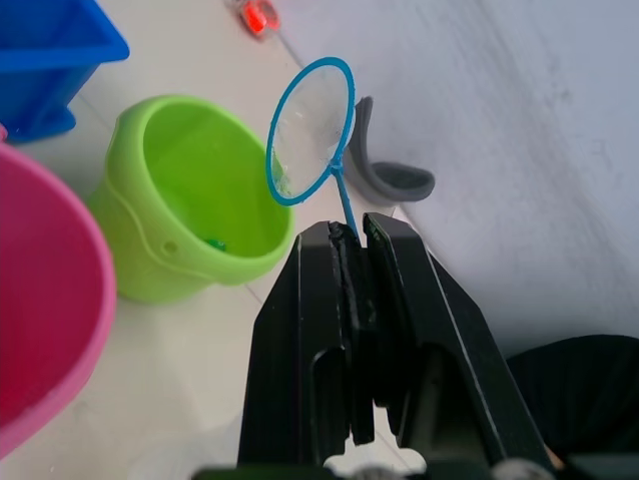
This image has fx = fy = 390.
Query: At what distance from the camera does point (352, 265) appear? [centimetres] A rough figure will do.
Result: 7 centimetres
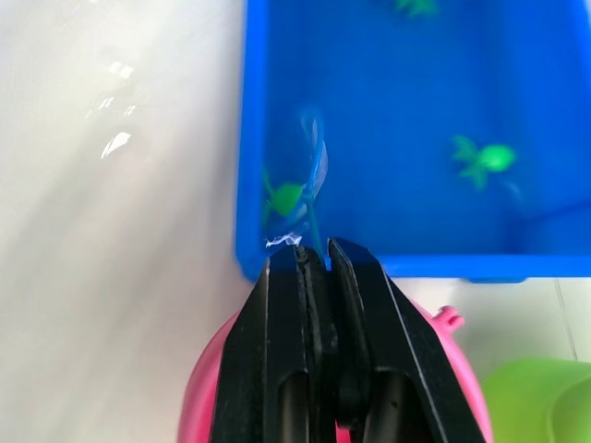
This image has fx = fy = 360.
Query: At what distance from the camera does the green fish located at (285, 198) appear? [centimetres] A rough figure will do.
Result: 20 centimetres
